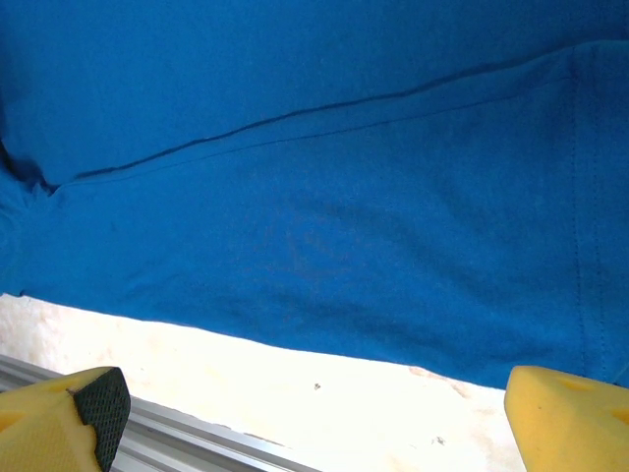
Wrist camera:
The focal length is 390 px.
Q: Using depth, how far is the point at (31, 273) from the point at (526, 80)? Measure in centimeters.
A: The direct distance between the point at (31, 273) and the point at (526, 80) works out to 44.9 centimeters.
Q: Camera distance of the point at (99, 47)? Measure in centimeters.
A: Looking through the camera, the point at (99, 47) is about 27.3 centimeters away.
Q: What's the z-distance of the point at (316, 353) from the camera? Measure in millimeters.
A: Along the camera's viewing axis, the point at (316, 353) is 225 millimeters out.
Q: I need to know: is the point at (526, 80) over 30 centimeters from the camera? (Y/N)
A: N.
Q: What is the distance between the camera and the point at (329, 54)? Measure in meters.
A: The z-distance from the camera to the point at (329, 54) is 0.187 meters.
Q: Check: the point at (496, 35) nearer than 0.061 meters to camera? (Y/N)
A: N.
